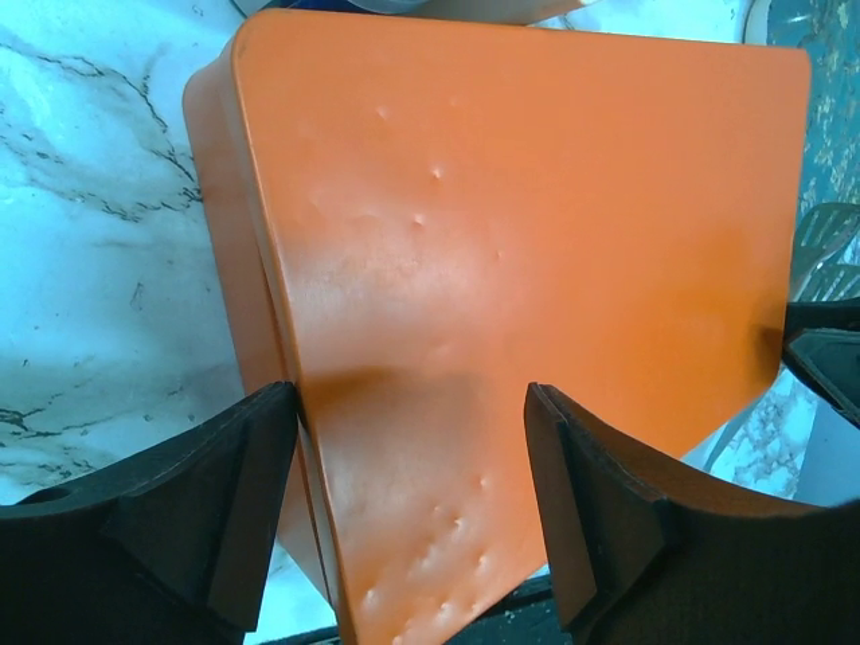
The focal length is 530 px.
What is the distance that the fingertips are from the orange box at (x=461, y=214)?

~5.8 centimetres

